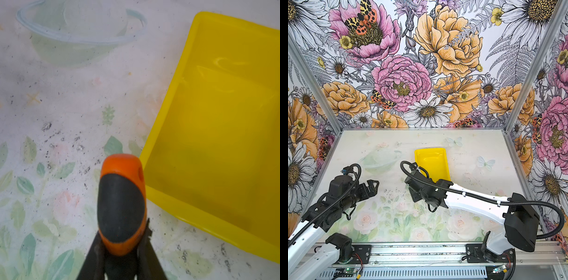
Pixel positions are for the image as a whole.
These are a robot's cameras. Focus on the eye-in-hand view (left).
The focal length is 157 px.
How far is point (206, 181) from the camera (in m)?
0.22
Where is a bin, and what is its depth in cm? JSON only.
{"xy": [241, 135], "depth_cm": 23.4}
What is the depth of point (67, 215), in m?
0.23
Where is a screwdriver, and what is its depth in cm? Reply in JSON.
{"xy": [121, 193], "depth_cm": 7.1}
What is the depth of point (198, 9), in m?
0.29
